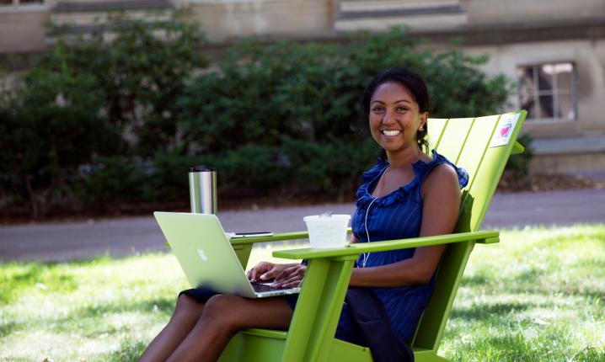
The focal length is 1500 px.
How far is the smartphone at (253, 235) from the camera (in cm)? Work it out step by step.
Edges: (233, 235), (273, 233)
True size across the view ≈ 18.4 cm
Size in pixels = √((273 - 233)² + (235 - 233)²) = 40 px
Distance from the camera = focal length · true size / size in pixels = 1500 · 18.4 / 40 = 690.0 cm
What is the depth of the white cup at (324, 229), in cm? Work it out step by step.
Edges: (303, 219), (350, 219)
True size across the view ≈ 16.4 cm
Size in pixels = 350 - 303 = 47 px
Distance from the camera = focal length · true size / size in pixels = 1500 · 16.4 / 47 = 523.4 cm
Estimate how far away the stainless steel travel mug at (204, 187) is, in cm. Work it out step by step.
Edges: (202, 165), (203, 214)
True size across the view ≈ 20.8 cm
Size in pixels = √((203 - 202)² + (214 - 165)²) = 49 px
Distance from the camera = focal length · true size / size in pixels = 1500 · 20.8 / 49 = 636.7 cm
